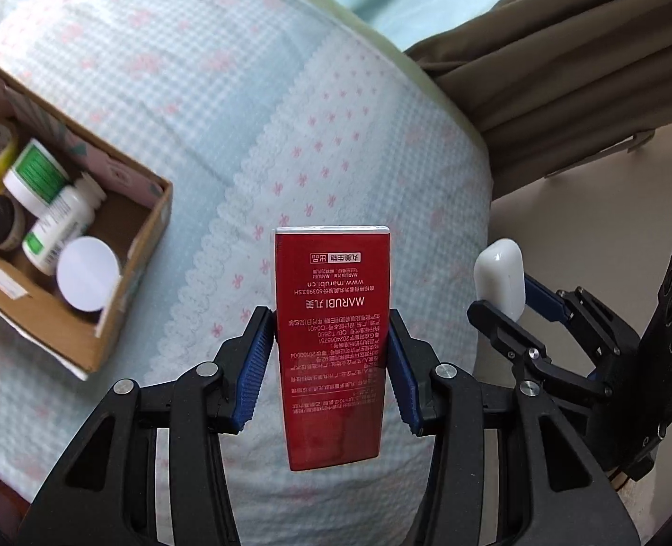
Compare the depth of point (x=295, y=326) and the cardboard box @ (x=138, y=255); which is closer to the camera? point (x=295, y=326)
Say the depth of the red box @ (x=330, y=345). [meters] 0.102
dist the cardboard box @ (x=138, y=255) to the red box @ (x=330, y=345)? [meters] 0.183
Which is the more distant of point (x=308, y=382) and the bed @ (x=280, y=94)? bed @ (x=280, y=94)
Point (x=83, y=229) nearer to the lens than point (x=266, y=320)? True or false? false
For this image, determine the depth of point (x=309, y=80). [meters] 0.384
